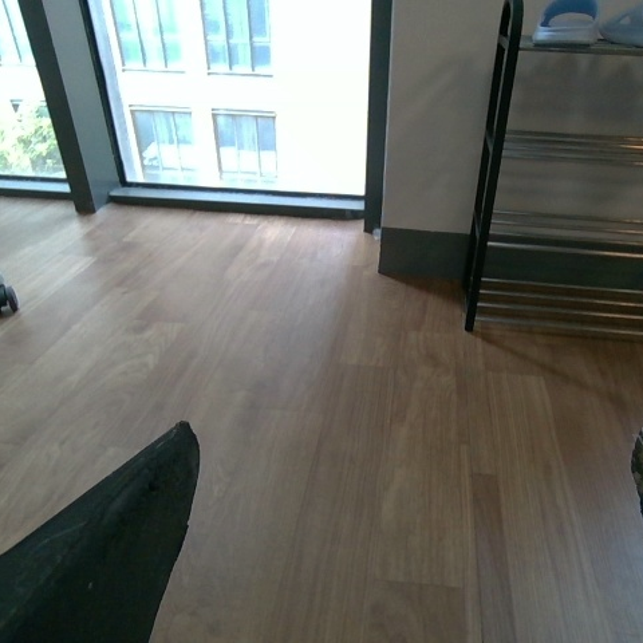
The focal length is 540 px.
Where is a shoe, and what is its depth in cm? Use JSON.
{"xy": [557, 23], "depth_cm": 81.8}
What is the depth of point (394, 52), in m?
1.009
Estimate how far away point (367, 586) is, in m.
0.598
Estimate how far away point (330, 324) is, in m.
1.049
